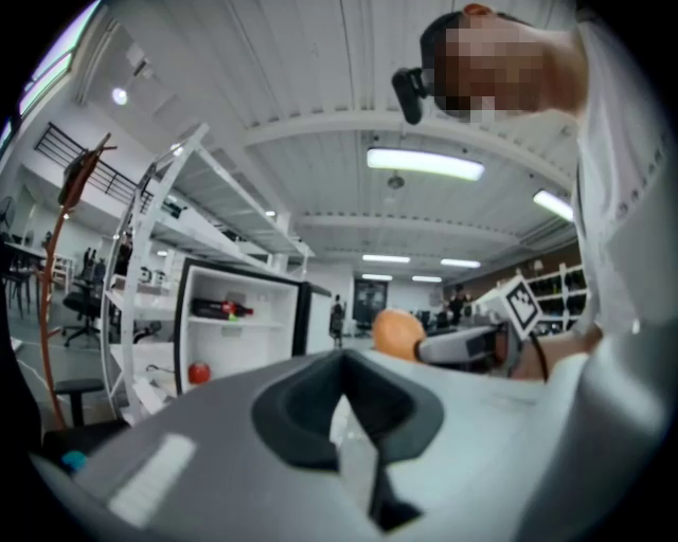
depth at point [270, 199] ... 2.23 m.
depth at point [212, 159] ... 0.65 m.
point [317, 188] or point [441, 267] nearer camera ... Point [317, 188].
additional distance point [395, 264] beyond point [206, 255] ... 4.09 m.
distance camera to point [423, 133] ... 1.09 m.
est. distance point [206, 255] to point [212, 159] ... 0.79 m.
